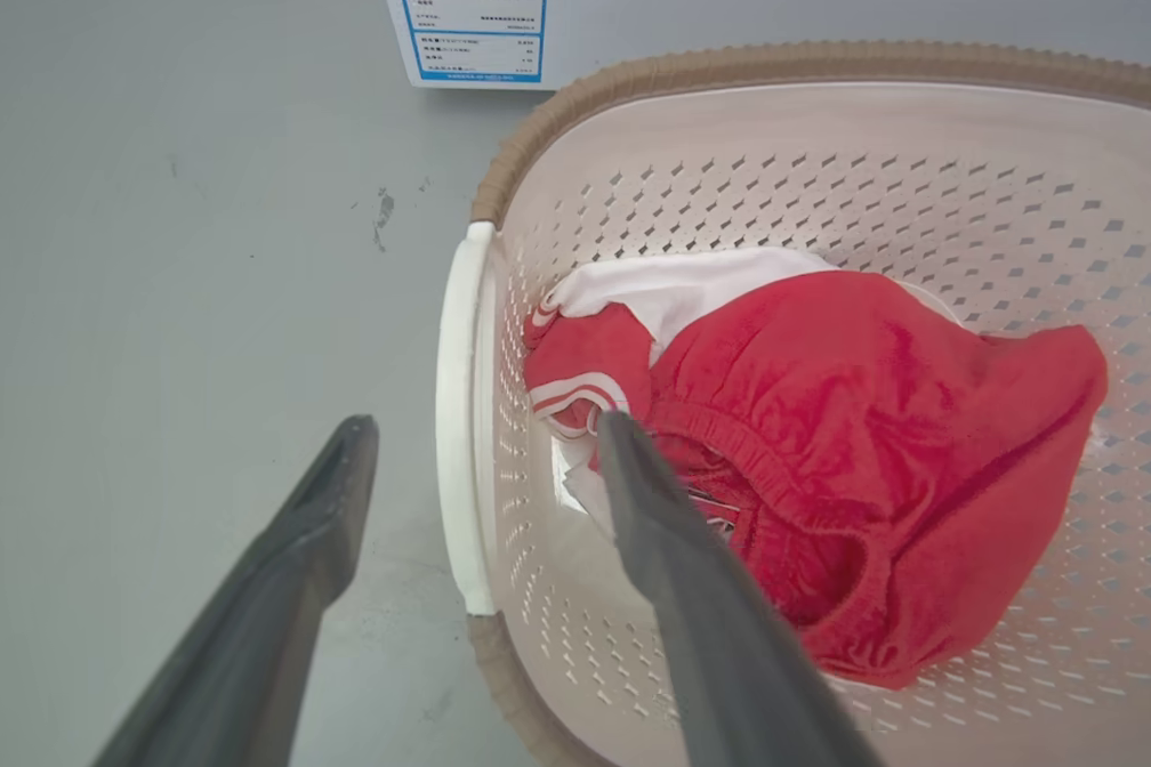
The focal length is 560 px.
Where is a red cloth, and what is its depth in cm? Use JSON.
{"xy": [884, 429], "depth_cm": 25.3}
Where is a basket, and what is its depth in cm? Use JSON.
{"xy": [1011, 175], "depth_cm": 22.2}
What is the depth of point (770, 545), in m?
0.258
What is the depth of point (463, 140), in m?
0.366
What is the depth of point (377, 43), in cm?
38.3
